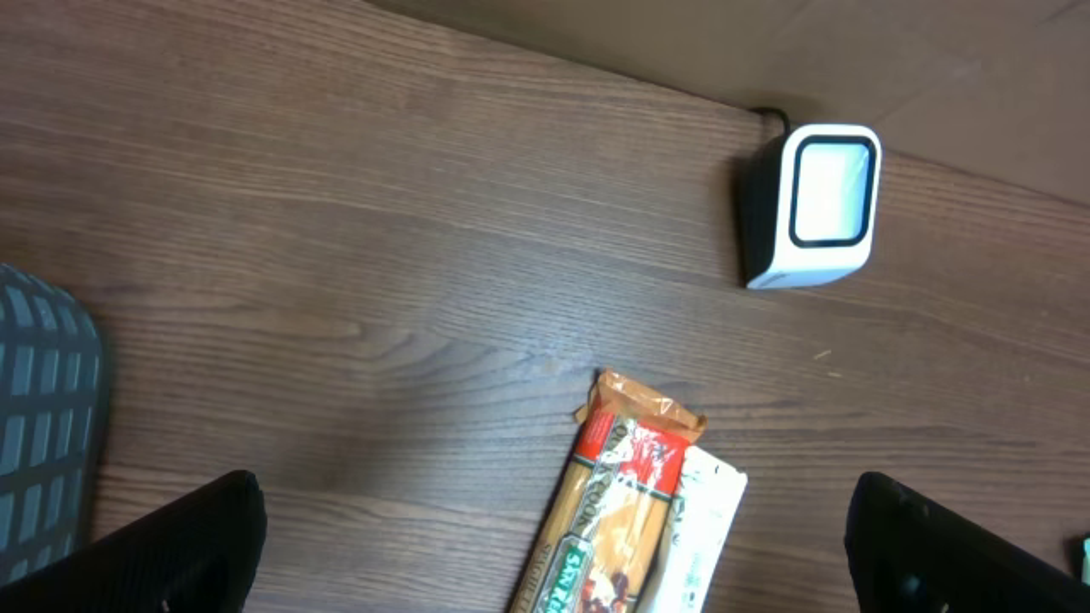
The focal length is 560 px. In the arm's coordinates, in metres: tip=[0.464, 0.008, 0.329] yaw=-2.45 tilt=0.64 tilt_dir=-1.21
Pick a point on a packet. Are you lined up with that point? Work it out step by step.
Packet: pixel (596, 545)
Going straight down, the gripper lands at: (440, 416)
Gap right in the image ≈ 0.114 m
Gap up in the image ≈ -0.092 m
Image right, in the arm's axes = (cos(yaw), sin(yaw)) = (cos(-2.45), sin(-2.45)) = (-0.770, -0.638)
Image up, in the arm's axes = (-sin(yaw), cos(yaw)) = (0.638, -0.770)
Move = gap right * image right + gap up * image up = 0.114 * (-0.770, -0.638) + (-0.092) * (0.638, -0.770) = (-0.146, -0.002) m
New position = tip + move = (0.464, 0.008) + (-0.146, -0.002) = (0.318, 0.006) m
Distance to move = sqrt((-0.146)^2 + (-0.002)^2) = 0.146 m
Lined up (within 0.02 m)? 0.146 >= 0.02, so no
